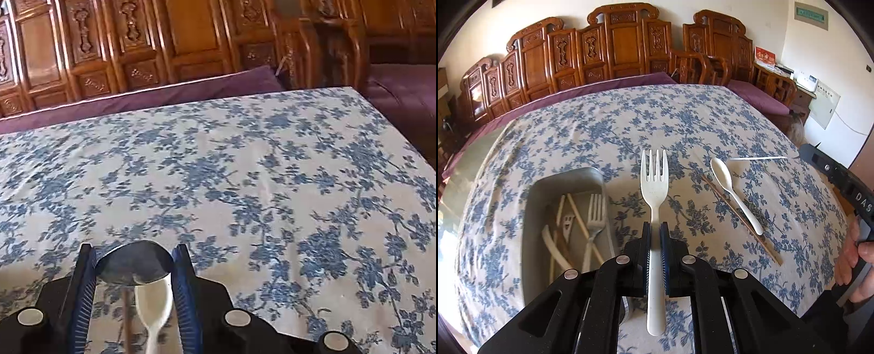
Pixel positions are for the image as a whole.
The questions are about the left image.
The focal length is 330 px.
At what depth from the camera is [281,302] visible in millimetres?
257

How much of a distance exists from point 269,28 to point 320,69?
0.574 m

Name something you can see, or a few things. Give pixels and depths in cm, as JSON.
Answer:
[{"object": "white plastic spoon", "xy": [154, 335], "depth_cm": 23.4}, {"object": "blue floral cloth", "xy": [269, 189], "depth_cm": 39.7}, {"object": "metal spoon", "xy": [134, 270], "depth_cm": 11.7}]

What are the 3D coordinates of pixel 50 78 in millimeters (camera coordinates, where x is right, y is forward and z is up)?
(-748, 1316, 461)

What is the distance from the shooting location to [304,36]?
0.707 meters

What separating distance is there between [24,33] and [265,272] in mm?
1545

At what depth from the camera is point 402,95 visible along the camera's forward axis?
80.4 cm

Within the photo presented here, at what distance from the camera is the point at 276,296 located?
0.866ft

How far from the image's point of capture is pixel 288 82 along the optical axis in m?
1.056

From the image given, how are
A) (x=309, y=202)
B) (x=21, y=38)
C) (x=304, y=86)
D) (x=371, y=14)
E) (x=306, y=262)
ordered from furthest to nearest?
(x=21, y=38), (x=371, y=14), (x=304, y=86), (x=309, y=202), (x=306, y=262)

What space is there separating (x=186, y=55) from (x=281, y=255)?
1123 millimetres

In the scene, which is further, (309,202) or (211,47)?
(211,47)

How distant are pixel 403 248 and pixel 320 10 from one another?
117.2 cm

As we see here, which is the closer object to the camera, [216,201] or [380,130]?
[216,201]

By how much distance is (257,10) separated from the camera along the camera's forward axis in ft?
3.889

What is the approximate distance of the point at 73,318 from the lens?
0.236ft

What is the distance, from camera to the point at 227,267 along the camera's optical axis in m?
0.299

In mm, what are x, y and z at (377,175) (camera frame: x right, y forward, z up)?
(208, 389, 1)
